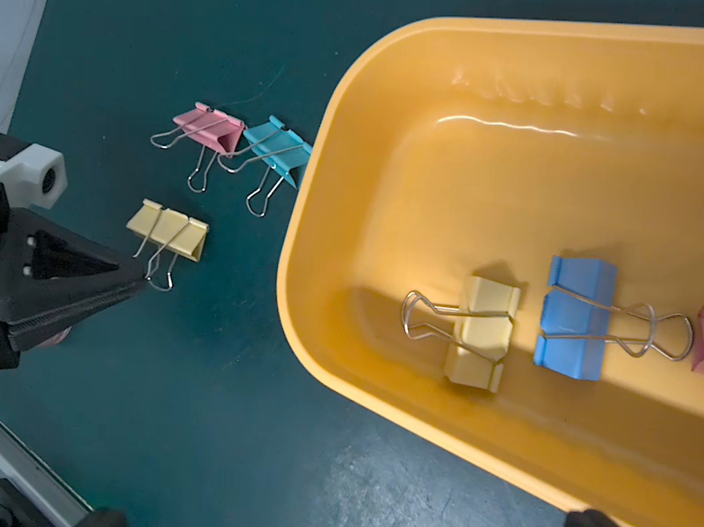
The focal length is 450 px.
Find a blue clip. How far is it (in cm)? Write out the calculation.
Location: (576, 318)
Endpoints: (566, 375), (586, 259)
Apparent size = √((586 − 566)² + (375 − 259)²) = 118 px
True size ≈ 5.3 cm
Depth = focal length × true size ÷ apparent size = 450 × 5.3 ÷ 118 = 20.2 cm
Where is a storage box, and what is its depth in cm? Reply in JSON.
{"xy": [586, 200], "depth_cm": 23.1}
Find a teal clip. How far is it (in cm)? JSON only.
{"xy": [273, 150], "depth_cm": 32.4}
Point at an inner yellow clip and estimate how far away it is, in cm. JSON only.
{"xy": [482, 335], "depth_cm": 23.3}
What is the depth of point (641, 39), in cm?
17.0
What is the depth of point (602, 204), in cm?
22.8
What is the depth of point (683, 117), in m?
0.199
